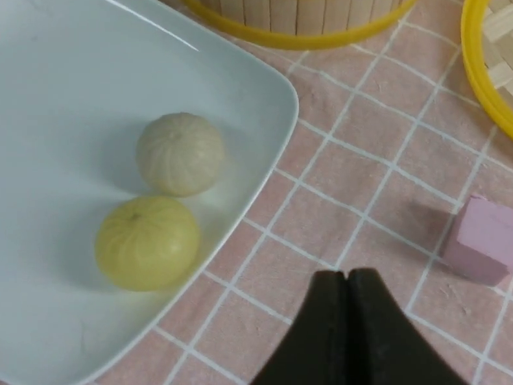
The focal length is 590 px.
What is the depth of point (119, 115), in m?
0.384
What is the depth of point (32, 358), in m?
0.311
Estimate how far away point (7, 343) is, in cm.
31.4
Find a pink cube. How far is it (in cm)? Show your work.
Location: (484, 243)
Endpoints: (470, 278), (501, 205)
Size in pixels = sqrt((501 - 470)^2 + (278 - 205)^2) = 79 px
Physical size ≈ 4.8 cm
Depth = focal length * physical size / size in pixels = 590 * 4.8 / 79 = 35.8 cm
